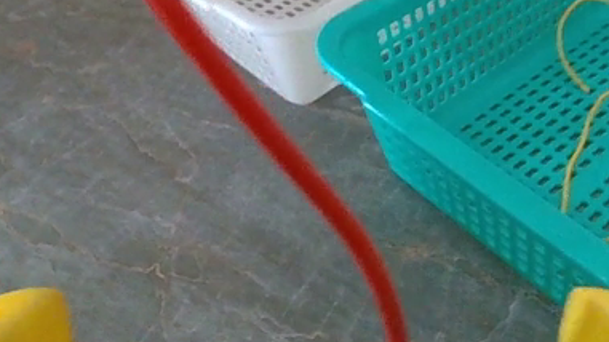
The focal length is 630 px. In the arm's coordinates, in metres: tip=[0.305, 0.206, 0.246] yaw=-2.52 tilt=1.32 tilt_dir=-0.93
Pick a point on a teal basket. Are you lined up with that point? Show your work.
Teal basket: pixel (462, 87)
Spot straight below the gripper: below the image
Error right in the image ≈ 0.089 m
Error up in the image ≈ 0.283 m
Image right, in the arm's axes = (cos(yaw), sin(yaw)) = (cos(-2.52), sin(-2.52)) = (-0.813, -0.582)
Image up, in the arm's axes = (-sin(yaw), cos(yaw)) = (0.582, -0.813)
Move = error right · image right + error up · image up = 0.089 · (-0.813, -0.582) + 0.283 · (0.582, -0.813) = (0.092, -0.282) m
Goal = tip + move = (0.305, 0.206) + (0.092, -0.282) = (0.397, -0.076) m
Length of the move = √(0.092² + (-0.282)²) = 0.297 m
Lined up (within 0.02 m)? 0.297 ≥ 0.02, so no
